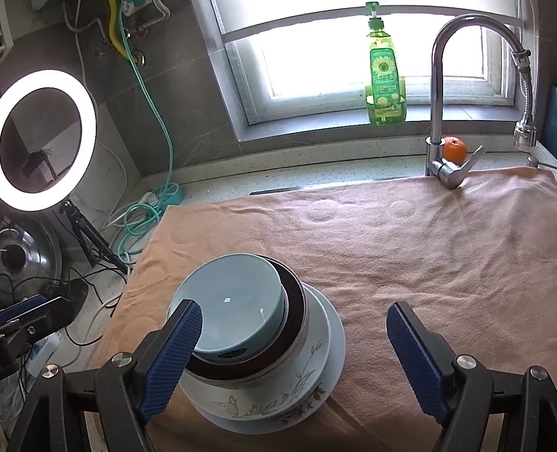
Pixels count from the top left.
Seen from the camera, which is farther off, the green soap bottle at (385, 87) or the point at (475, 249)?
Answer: It's the green soap bottle at (385, 87).
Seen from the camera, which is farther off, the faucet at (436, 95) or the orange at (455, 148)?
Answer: It's the orange.
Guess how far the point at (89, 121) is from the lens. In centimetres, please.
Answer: 44 cm or so.
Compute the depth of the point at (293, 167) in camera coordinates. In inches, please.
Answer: The camera is 27 in from the point at (293, 167).
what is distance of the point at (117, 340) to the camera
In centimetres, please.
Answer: Around 38 cm.
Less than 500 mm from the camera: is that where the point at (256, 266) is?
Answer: Yes
